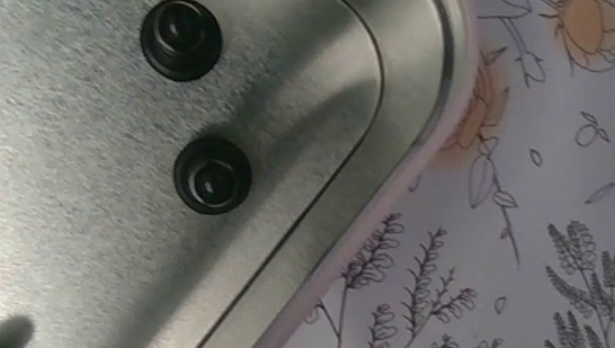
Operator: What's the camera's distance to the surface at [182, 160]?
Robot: Estimated at 13.7 cm.
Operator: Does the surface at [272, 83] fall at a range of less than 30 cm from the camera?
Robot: yes
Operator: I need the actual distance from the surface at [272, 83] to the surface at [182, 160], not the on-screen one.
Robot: About 2.6 cm.
